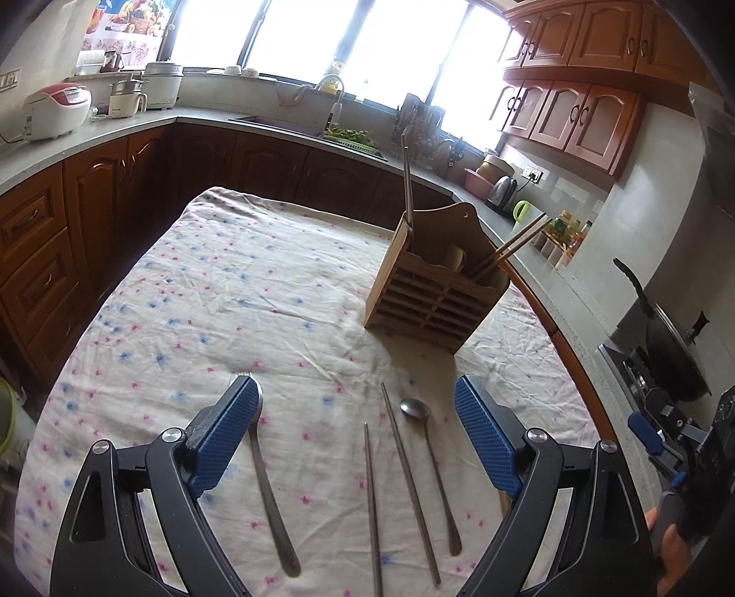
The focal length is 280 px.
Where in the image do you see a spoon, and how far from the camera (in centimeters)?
(416,409), 28.3 centimeters

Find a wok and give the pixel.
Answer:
(675, 349)

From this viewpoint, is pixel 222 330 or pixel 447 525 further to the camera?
pixel 222 330

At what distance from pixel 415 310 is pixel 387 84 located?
186.0 centimetres

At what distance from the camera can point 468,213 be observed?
0.329m

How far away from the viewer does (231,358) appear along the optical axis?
0.842ft

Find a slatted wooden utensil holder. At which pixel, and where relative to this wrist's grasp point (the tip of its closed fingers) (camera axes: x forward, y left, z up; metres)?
(441,294), offset (0.197, -0.105, 0.043)

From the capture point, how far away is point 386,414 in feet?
0.891

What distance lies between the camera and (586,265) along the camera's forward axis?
0.771 meters

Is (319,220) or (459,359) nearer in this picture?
(459,359)

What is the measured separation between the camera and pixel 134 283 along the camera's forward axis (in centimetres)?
27.2

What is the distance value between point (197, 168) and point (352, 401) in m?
1.387

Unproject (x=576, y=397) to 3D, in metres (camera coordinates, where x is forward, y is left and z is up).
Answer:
(0.400, -0.434, -0.186)

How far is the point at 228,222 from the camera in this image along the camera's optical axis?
44.4cm

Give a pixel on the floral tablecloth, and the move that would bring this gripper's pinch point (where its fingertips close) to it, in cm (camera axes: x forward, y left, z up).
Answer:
[207, 299], offset (17.1, 17.0, 3.8)

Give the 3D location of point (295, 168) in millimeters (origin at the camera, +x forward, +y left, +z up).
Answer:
(1190, 269, 615)

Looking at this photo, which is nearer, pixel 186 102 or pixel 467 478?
pixel 467 478

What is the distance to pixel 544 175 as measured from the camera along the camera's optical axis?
129.6cm

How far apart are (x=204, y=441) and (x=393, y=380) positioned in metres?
0.261

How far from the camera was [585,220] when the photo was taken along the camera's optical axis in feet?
3.196

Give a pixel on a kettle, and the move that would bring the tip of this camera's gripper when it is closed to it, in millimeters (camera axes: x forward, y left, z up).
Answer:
[501,191], offset (1189, -811, 639)

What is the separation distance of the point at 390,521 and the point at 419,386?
164 mm

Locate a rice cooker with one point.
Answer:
(55,110)
